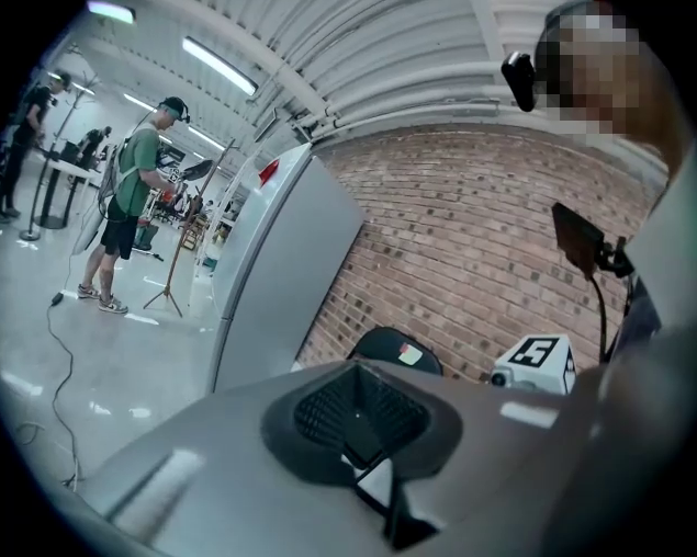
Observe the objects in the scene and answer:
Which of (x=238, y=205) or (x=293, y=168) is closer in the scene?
(x=293, y=168)

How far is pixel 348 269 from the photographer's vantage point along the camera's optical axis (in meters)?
1.056

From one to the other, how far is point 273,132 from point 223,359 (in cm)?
294.6

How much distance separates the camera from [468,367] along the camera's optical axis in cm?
54.5

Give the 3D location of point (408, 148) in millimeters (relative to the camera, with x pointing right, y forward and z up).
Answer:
(460, 1039, 1004)

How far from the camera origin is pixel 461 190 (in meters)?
0.741

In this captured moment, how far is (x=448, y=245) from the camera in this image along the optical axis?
729mm

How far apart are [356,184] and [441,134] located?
0.781m

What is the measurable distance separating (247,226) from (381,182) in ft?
3.087

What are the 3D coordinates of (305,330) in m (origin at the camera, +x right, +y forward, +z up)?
(-0.274, 1.018, -0.334)

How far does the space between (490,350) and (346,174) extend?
1.635m

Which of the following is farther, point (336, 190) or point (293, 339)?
point (293, 339)

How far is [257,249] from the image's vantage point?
2.081 ft

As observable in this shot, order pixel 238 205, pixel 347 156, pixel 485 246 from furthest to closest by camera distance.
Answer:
pixel 238 205, pixel 347 156, pixel 485 246

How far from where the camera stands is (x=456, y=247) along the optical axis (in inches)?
27.69

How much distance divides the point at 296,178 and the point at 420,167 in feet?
2.727

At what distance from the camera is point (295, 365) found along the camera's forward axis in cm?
107.2

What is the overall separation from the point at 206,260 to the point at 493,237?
253.2 cm

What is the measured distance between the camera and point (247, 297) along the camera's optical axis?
2.208 feet

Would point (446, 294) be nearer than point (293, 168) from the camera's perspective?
No

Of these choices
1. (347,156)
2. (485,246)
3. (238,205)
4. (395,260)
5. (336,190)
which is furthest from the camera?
(238,205)

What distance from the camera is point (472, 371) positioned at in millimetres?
530

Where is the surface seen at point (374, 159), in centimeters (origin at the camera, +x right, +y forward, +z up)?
(22.0, 122.1, 101.3)
